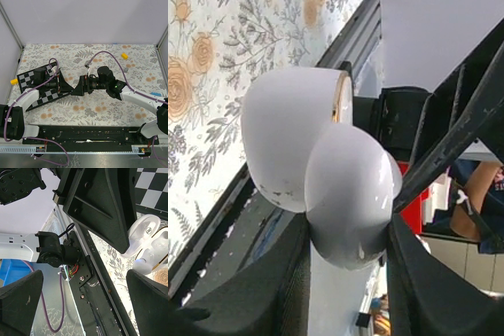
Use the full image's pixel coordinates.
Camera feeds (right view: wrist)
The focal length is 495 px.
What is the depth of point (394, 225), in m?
0.132
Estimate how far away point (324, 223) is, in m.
0.125
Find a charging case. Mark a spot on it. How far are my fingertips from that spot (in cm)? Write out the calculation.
Where the fingertips would meet: at (352, 218), depth ≈ 14.9 cm
Charging case: at (324, 163), depth ≈ 12.0 cm
Ahead = object depth - fingertip depth = 12.0 - 14.9 = -2.9 cm
Right of the fingertips ≈ -0.6 cm
Down from the fingertips ≈ -1.7 cm
Straight-line distance = sqrt(ahead^2 + right^2 + down^2) = sqrt((-2.9)^2 + (-0.6)^2 + (-1.7)^2) = 3.4 cm
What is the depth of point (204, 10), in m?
0.358
